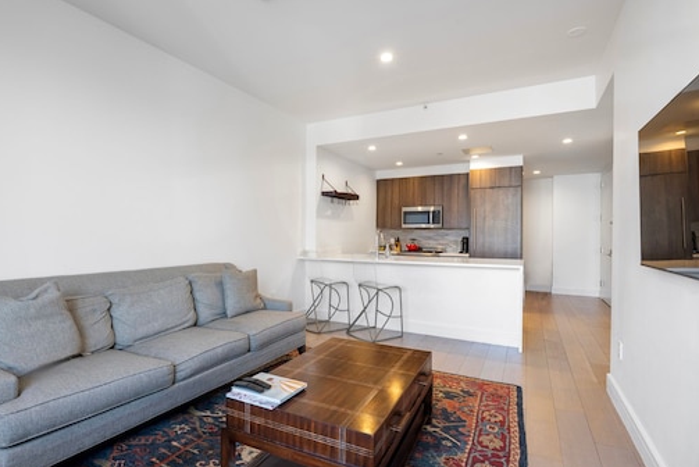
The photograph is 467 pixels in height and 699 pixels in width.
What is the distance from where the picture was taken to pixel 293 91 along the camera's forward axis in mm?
4057

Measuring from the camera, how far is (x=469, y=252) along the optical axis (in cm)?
628

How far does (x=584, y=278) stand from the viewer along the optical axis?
732 cm

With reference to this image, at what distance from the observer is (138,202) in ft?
9.85

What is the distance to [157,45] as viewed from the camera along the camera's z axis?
3.08 m

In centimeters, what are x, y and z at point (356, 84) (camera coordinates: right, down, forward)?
(7, -158, 386)

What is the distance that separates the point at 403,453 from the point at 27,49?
3.34m

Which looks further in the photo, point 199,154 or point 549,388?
point 199,154

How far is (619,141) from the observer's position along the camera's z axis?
2625 mm

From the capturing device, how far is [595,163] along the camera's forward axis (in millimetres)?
6277

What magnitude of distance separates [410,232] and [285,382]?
5.68m

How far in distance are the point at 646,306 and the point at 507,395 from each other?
1176 millimetres

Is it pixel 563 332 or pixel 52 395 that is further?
pixel 563 332

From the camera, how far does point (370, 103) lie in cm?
444

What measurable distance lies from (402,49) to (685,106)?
220cm

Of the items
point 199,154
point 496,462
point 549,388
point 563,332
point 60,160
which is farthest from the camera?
point 563,332

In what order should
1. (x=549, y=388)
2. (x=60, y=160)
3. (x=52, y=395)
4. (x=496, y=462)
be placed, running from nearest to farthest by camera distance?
(x=52, y=395), (x=496, y=462), (x=60, y=160), (x=549, y=388)

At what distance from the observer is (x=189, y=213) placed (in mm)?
3451

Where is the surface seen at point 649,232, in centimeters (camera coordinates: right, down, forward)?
(149, -1, 189)

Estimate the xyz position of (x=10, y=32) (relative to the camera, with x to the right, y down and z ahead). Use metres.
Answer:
(-2.16, -1.28, 2.23)

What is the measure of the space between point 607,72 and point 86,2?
401 centimetres

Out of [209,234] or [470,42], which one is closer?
[470,42]

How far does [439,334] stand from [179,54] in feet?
13.1
